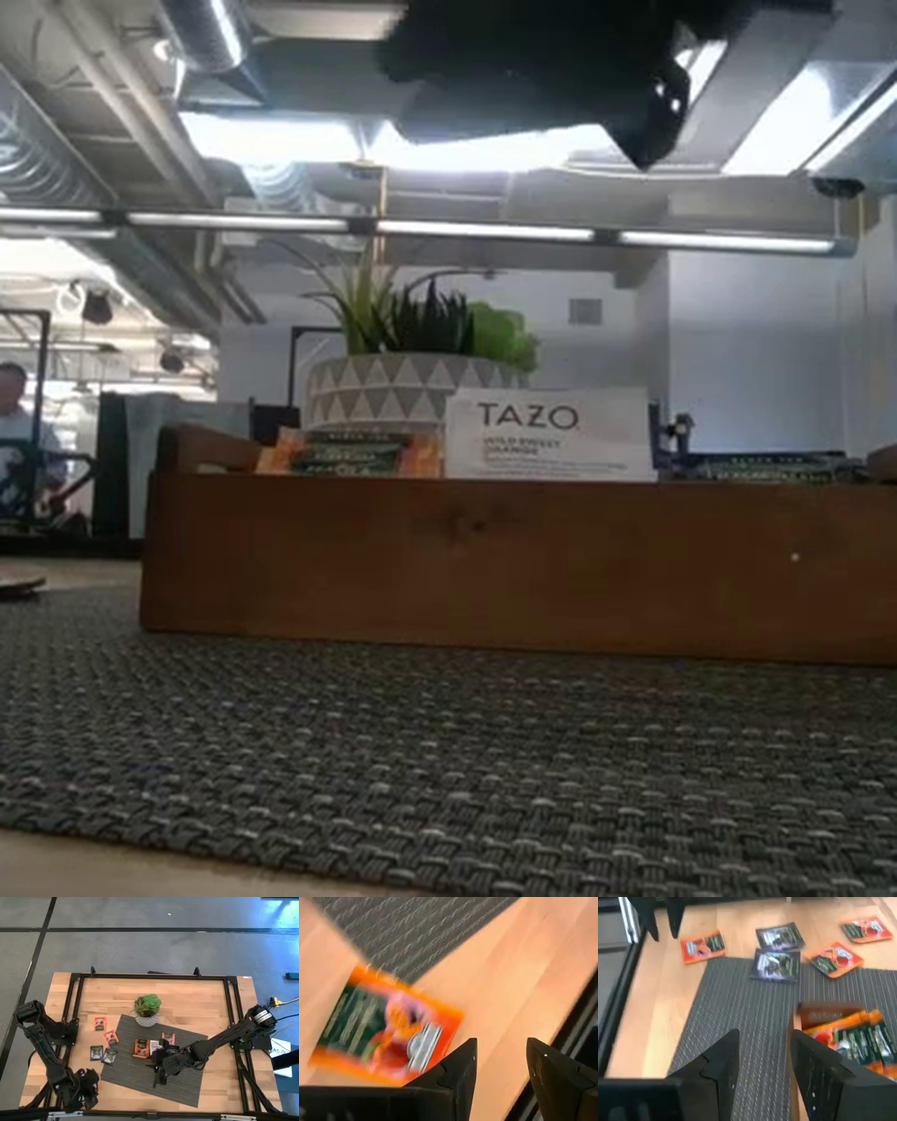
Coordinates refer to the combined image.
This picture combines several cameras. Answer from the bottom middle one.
the orange sachet at 385,1037 sideways correction ... left: 7 cm
